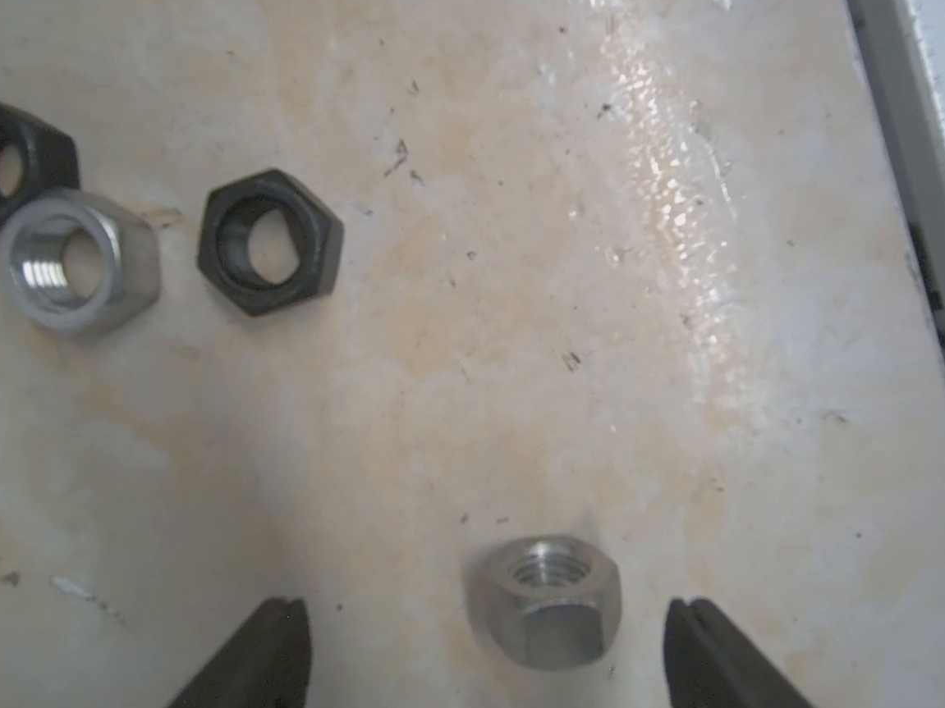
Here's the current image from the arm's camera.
A point one quarter of the way from the black nut at (268,242) toward the silver nut at (546,605) lies on which side of the black nut at (268,242), left or right?

right

Which of the silver nut at (546,605) or the black nut at (268,242) does not have the other one to its right, from the camera's view?

the silver nut

After mirroring the image top-to-bottom, which would appear higher, the black nut at (268,242) or the silver nut at (546,605)?

the silver nut

If the image were displayed upside down on a monitor, which of the silver nut at (546,605) or the black nut at (268,242) would a viewer see further up the screen?

the silver nut

